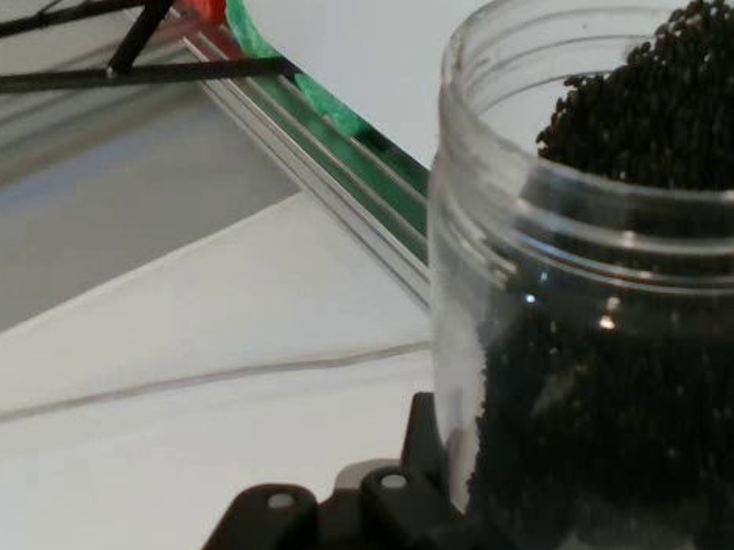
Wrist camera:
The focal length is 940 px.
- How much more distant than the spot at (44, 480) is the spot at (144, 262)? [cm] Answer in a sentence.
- Depth difference is 17.7 cm.
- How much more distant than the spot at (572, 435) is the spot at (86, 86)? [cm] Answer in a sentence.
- Depth difference is 66.6 cm.
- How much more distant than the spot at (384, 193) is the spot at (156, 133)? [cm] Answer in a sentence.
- Depth difference is 24.8 cm.
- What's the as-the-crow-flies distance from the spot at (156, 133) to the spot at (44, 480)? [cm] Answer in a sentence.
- It comes to 46.5 cm.
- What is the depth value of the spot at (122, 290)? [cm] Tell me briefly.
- 89.2 cm, roughly.
